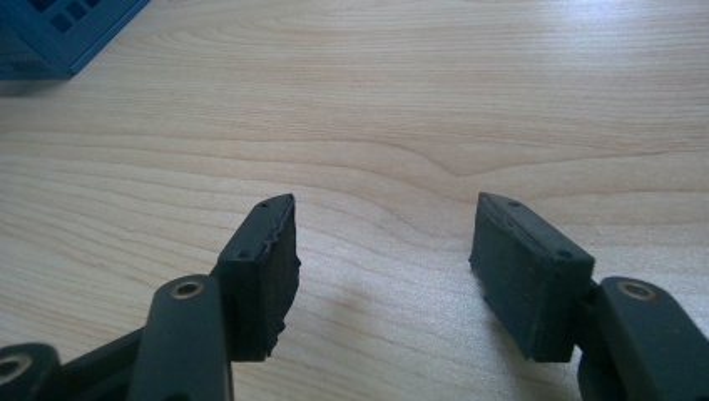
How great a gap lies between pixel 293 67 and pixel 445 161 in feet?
0.363

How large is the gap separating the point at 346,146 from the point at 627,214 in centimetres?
9.9

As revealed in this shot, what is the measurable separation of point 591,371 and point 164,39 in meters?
0.328

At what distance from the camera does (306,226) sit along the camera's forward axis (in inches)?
5.38

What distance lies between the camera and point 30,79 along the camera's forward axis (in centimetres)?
32.7

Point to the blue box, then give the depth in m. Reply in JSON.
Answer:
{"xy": [51, 34], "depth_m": 0.284}

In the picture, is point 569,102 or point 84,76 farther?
point 84,76

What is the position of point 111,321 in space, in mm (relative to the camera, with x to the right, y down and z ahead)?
(-94, 47, 140)

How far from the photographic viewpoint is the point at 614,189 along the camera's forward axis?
0.356 feet

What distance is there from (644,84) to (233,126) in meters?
0.174

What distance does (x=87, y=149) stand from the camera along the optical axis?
0.223m

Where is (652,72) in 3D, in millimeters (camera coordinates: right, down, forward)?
(104, -44, 126)

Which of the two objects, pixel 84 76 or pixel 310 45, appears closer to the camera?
pixel 310 45

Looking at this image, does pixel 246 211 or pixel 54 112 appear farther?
pixel 54 112

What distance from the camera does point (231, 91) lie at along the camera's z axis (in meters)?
0.206

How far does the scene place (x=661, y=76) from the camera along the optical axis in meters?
0.124

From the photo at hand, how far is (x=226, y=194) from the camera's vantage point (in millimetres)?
160

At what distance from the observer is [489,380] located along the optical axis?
0.301 ft
